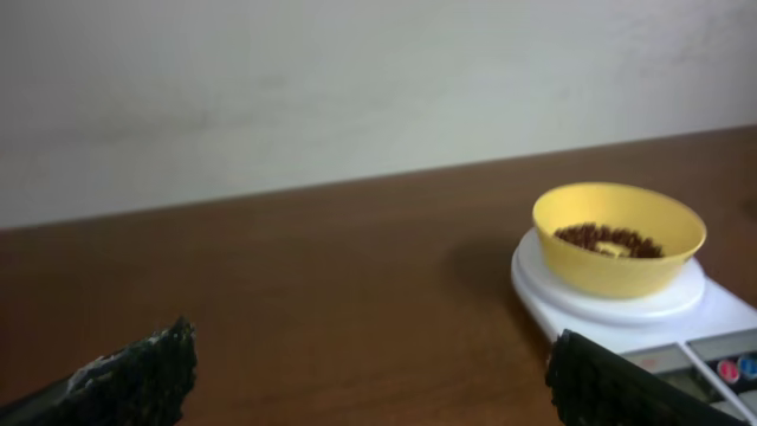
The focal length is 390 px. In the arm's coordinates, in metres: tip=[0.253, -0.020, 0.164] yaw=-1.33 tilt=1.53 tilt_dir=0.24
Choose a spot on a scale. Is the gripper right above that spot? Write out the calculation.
Scale: at (681, 330)
Spot straight below the gripper: below the image
Offset right in the image ~ 0.208 m
Offset up in the image ~ 0.137 m
Image right, in the arm's axes = (cos(yaw), sin(yaw)) = (cos(-1.33), sin(-1.33)) = (0.238, -0.971)
Image up, in the arm's axes = (-sin(yaw), cos(yaw)) = (0.971, 0.238)
Move = offset right * image right + offset up * image up = 0.208 * (0.238, -0.971) + 0.137 * (0.971, 0.238) = (0.183, -0.169) m
Goal = tip + move = (0.253, -0.020) + (0.183, -0.169) = (0.436, -0.189) m
Length of the move = sqrt(0.183**2 + (-0.169)**2) = 0.249 m
Lined up (within 0.02 m)? 0.249 >= 0.02, so no
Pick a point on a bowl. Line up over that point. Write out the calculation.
Bowl: at (613, 205)
Spot straight below the gripper: below the image
Offset right in the image ~ 0.207 m
Offset up in the image ~ 0.248 m
Image right, in the arm's axes = (cos(yaw), sin(yaw)) = (cos(-1.33), sin(-1.33)) = (0.238, -0.971)
Image up, in the arm's axes = (-sin(yaw), cos(yaw)) = (0.971, 0.238)
Move = offset right * image right + offset up * image up = 0.207 * (0.238, -0.971) + 0.248 * (0.971, 0.238) = (0.290, -0.142) m
Goal = tip + move = (0.253, -0.020) + (0.290, -0.142) = (0.543, -0.162) m
Length of the move = sqrt(0.290**2 + (-0.142)**2) = 0.323 m
Lined up to begin with (within 0.02 m)? 0.323 >= 0.02, so no
